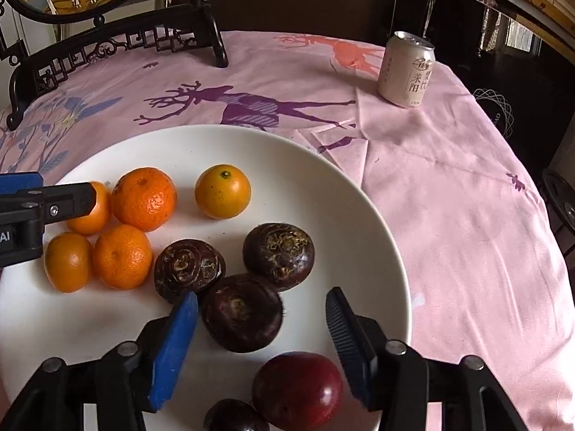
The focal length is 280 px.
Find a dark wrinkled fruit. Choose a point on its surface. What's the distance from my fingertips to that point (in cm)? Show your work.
Where the fingertips would meet: at (265, 300), depth ≈ 12.9 cm
Dark wrinkled fruit: at (276, 251), depth ≈ 14.9 cm
Forward = object depth - fingertip depth = 14.9 - 12.9 = 2.0 cm
Right of the fingertips ≈ 0.6 cm
Down from the fingertips ≈ -2.1 cm
Straight-line distance = √(forward² + right² + down²) = √(2.0² + 0.6² + (-2.1)²) = 3.0 cm
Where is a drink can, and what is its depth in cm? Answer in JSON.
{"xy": [407, 64], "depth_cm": 25.5}
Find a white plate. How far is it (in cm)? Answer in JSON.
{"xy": [298, 187], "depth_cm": 18.9}
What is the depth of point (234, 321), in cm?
12.9
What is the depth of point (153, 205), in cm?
16.3
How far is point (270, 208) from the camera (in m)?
0.191
